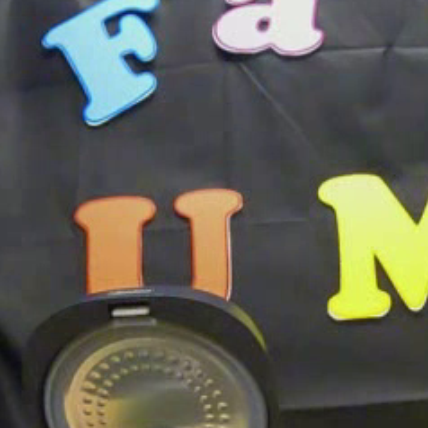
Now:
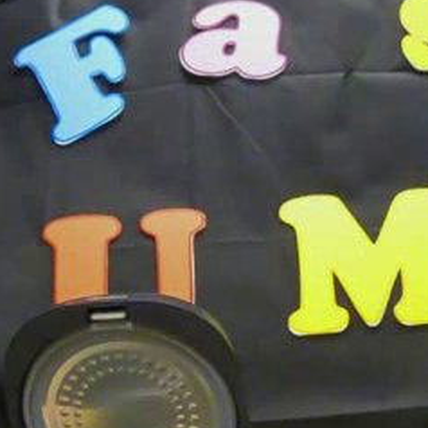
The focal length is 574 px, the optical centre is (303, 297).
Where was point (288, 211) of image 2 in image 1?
[327, 191]
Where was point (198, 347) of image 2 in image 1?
[225, 344]
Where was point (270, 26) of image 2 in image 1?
[305, 1]
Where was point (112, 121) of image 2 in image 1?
[144, 100]
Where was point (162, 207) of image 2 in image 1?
[197, 188]
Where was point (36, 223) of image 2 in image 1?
[68, 206]
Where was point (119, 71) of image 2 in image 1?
[150, 49]
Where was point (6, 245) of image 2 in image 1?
[38, 229]
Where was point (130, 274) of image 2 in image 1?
[164, 257]
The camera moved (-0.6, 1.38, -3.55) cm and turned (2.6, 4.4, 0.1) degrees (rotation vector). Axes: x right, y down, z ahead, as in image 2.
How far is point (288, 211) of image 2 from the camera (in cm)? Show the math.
Match in image 1: (327, 191)
Lens distortion: too large to triangulate
Depth by eye ≈ 105.9 cm
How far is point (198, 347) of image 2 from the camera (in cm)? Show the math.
Match in image 1: (225, 344)
Lens distortion: too large to triangulate
Depth by eye ≈ 48.5 cm
